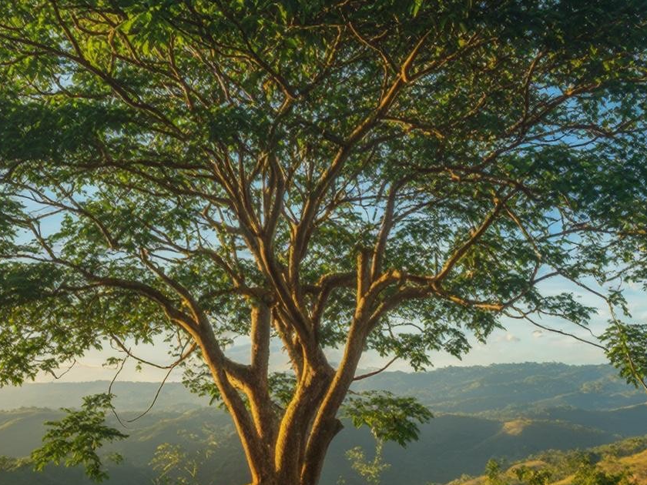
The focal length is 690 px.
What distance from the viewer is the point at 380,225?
12.6 m

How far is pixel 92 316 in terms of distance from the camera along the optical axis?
12.6 m

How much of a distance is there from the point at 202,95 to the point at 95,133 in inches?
91.4

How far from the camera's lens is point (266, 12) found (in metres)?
8.80

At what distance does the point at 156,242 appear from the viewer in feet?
39.4

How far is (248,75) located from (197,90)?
120cm

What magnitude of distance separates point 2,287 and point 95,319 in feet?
10.6

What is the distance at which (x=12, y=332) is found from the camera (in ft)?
38.4

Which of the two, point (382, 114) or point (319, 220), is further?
point (319, 220)

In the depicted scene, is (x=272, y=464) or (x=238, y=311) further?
(x=238, y=311)

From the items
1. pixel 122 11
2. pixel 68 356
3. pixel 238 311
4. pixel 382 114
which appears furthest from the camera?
pixel 238 311

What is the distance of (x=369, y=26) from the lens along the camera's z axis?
970cm

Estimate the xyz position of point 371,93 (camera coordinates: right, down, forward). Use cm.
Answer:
(76, -249, 1170)

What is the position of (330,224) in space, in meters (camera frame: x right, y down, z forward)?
(0.10, -0.40, 15.48)

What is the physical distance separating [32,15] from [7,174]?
235cm

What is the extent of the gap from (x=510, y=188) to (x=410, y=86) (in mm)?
2353

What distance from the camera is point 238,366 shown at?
12347mm

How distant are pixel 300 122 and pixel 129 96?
2624 millimetres

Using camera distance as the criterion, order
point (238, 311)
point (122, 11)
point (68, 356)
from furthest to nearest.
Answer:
point (238, 311) > point (68, 356) > point (122, 11)

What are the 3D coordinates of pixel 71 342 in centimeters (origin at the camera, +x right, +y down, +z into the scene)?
(-489, 193, 1292)

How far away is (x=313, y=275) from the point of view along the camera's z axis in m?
15.3

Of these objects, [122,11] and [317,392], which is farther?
[317,392]

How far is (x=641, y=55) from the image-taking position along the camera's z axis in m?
10.3
